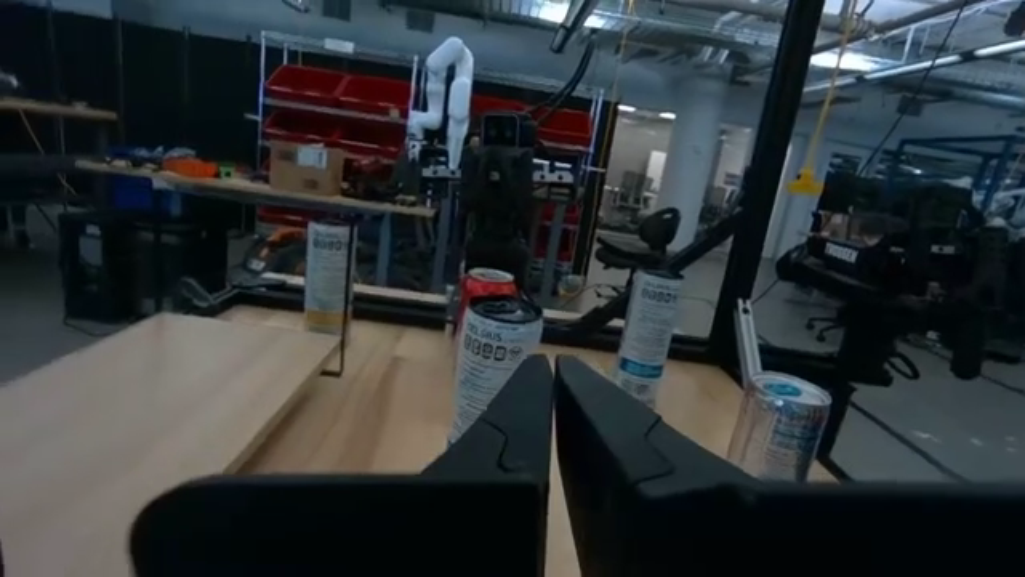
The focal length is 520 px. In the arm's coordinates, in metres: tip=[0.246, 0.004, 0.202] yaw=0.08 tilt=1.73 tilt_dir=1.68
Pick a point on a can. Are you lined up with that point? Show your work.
Can: at (785, 407)
Spot straight below the gripper: below the image
Gap right in the image: about 0.181 m
Gap up in the image: about 0.222 m
Image right, in the arm's axes = (cos(yaw), sin(yaw)) = (cos(0.08), sin(0.08)) = (0.997, 0.080)
Image up, in the arm's axes = (-sin(yaw), cos(yaw)) = (-0.080, 0.997)
Move = gap right * image right + gap up * image up = 0.181 * (0.997, 0.080) + 0.222 * (-0.080, 0.997) = (0.163, 0.236) m
New position = tip + move = (0.246, 0.004) + (0.163, 0.236) = (0.409, 0.240) m
Distance to move = sqrt(0.163^2 + 0.236^2) = 0.287 m
Lined up (within 0.02 m)? 0.287 >= 0.02, so no
